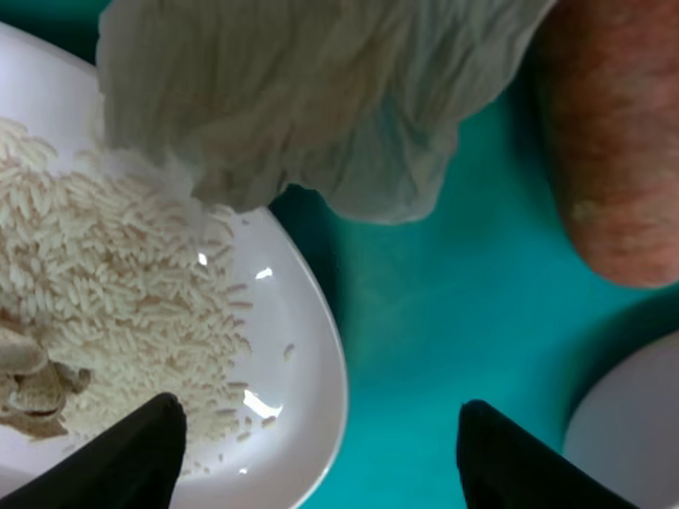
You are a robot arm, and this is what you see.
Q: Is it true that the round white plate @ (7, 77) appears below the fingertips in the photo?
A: No.
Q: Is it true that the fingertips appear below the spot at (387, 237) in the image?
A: Yes.
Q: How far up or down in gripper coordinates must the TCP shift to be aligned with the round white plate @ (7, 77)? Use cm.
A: For the arm to point straight at the round white plate @ (7, 77), its up/down shift in the tool frame is 6.4 centimetres up.
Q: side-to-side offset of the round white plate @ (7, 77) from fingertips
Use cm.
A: Roughly 6.7 centimetres to the left for the round white plate @ (7, 77).
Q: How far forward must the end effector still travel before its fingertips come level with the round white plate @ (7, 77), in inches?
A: 1.3 inches.
